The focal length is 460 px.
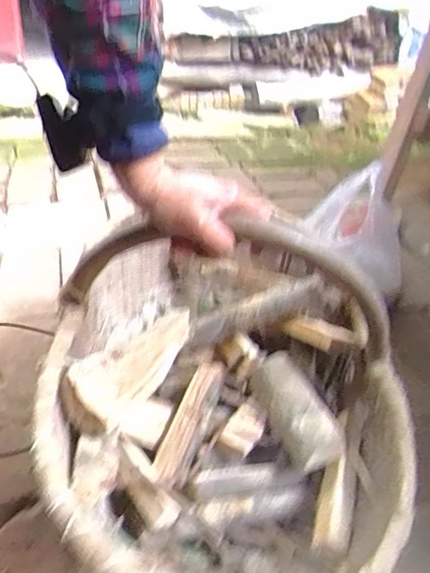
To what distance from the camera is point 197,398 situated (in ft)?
1.785

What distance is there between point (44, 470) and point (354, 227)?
0.758m

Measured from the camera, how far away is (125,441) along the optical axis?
21.15 inches

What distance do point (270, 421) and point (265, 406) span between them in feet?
0.060

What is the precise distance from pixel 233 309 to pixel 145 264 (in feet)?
0.557

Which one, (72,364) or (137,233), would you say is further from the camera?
(72,364)

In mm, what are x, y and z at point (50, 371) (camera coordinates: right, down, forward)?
(-154, 79, 426)

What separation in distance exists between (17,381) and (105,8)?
0.557 m

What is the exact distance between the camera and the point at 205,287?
29.61 inches

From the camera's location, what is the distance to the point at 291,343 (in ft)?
2.050

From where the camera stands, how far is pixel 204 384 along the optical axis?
55.9 cm

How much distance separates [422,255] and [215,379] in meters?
0.821

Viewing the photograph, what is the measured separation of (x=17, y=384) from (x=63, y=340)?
296 mm

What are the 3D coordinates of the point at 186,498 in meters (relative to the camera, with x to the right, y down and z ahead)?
(-0.029, 0.213, 0.455)

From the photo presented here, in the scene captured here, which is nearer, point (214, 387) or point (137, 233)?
point (137, 233)

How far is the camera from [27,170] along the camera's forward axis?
1.391 metres

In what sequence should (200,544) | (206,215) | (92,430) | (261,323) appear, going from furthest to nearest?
(261,323), (92,430), (200,544), (206,215)

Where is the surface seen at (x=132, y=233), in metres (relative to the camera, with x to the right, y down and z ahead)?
(-0.080, -0.051, 0.441)

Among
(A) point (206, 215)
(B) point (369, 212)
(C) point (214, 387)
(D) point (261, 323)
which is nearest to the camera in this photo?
(A) point (206, 215)

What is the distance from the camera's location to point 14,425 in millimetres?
638

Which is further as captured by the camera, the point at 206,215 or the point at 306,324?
the point at 306,324

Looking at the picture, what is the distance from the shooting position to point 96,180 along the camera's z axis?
1.297 metres

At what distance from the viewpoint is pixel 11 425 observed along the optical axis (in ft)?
2.097
